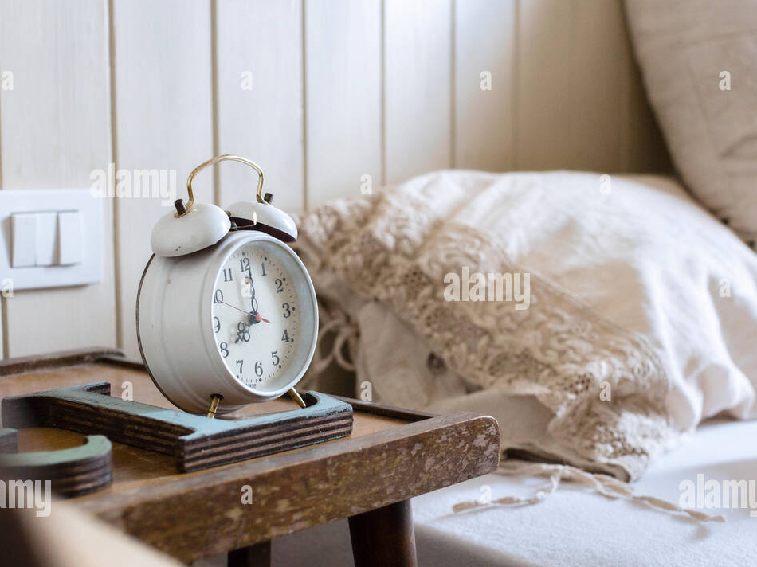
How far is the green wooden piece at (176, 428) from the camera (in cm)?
60.1
